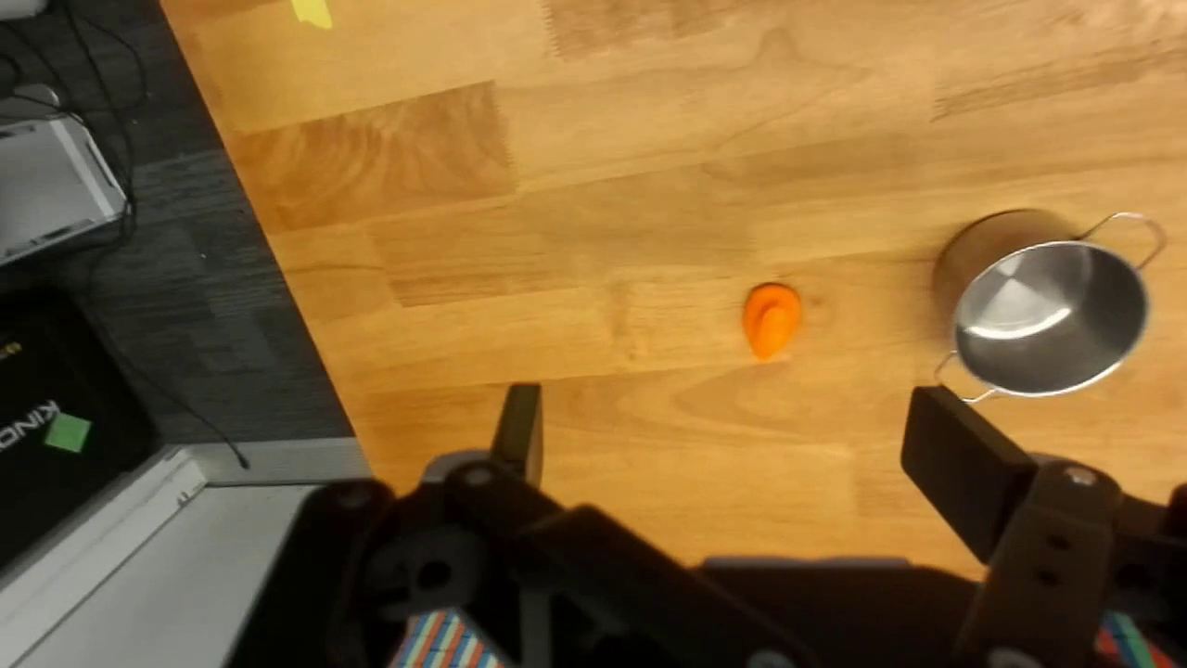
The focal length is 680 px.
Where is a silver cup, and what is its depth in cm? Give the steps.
Position in the image: (1040, 295)
Edges: (1048, 212), (1053, 394)
Apparent size = sqrt((1053 - 1048)^2 + (394 - 212)^2) = 182 px
Actual size: about 10.6 cm
Depth = focal length * actual size / apparent size = 680 * 10.6 / 182 = 39.6 cm
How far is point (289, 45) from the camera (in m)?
0.47
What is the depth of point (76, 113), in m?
1.49
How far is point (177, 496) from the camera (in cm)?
190.9
